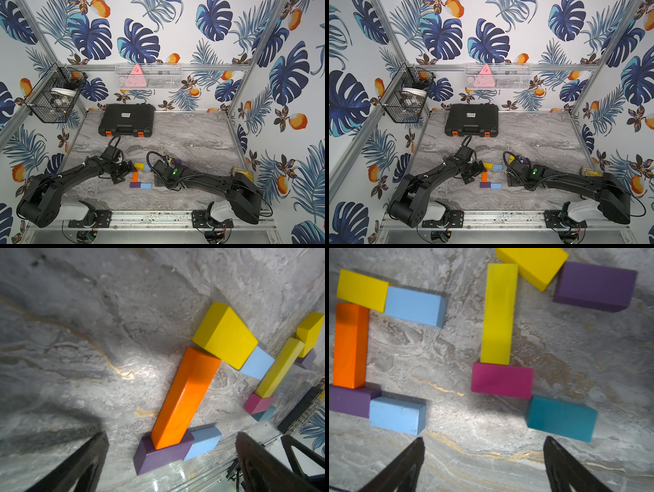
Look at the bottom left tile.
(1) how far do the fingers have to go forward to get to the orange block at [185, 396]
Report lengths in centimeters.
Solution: 2.4 cm
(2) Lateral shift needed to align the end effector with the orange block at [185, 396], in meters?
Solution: right: 0.011 m
